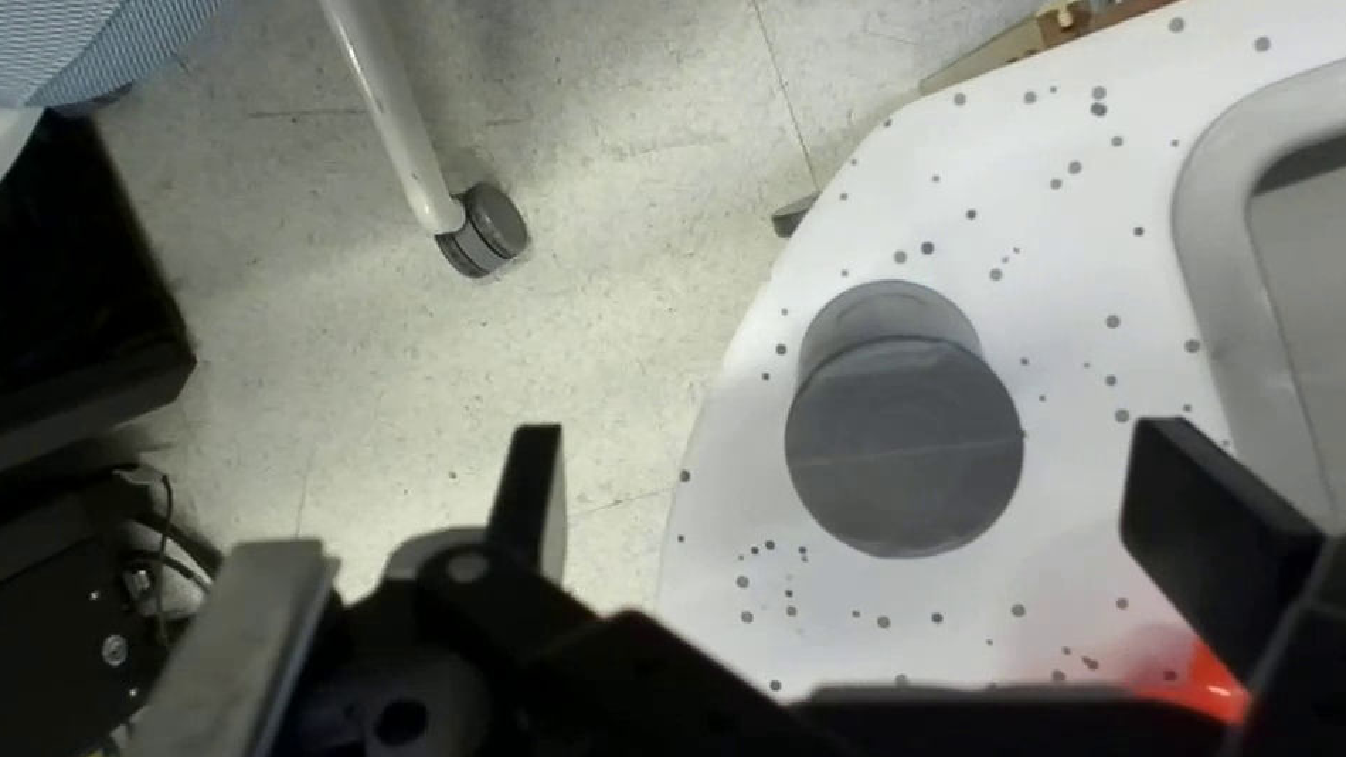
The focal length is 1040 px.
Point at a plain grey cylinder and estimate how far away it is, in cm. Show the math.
Location: (906, 427)
Edge pixels: (790, 475), (993, 374)
Span in pixels = √((993 − 790)² + (475 − 374)²) = 227 px
Physical span ≈ 4.1 cm
Depth = focal length × physical span / span in pixels = 1040 × 4.1 / 227 = 18.8 cm
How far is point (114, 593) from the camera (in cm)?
89.8
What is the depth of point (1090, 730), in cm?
9.1
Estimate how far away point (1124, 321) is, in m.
0.235
